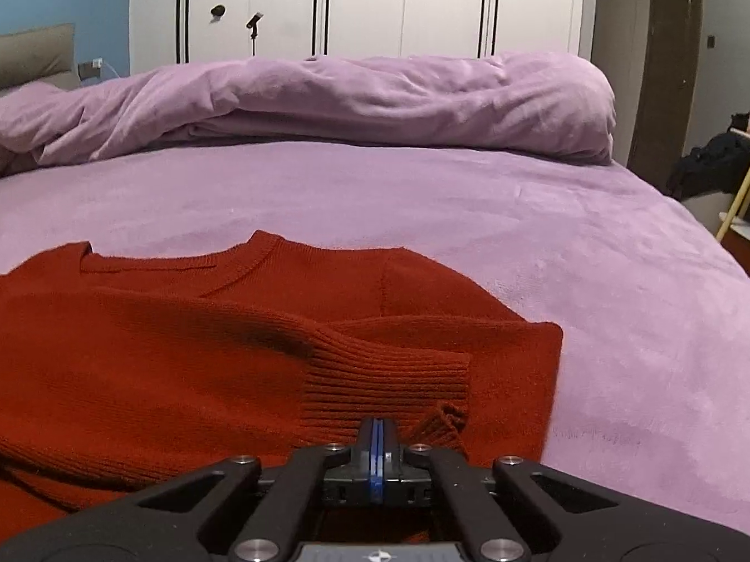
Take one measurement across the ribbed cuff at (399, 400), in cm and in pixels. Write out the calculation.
Actual size ≈ 6.6 cm
Endpoints: (305, 386), (465, 410)
Apparent size = √((465 − 305)² + (410 − 386)²) = 162 px
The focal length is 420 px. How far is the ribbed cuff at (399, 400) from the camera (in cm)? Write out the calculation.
Distance from the camera = focal length × actual size ÷ apparent size = 420 × 6.6 ÷ 162 = 17.1 cm
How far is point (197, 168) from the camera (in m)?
0.52
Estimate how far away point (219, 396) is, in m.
0.17
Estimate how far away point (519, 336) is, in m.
0.19
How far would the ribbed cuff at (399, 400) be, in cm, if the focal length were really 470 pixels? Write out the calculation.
Distance from the camera = focal length × actual size ÷ apparent size = 470 × 6.6 ÷ 162 = 19.1 cm
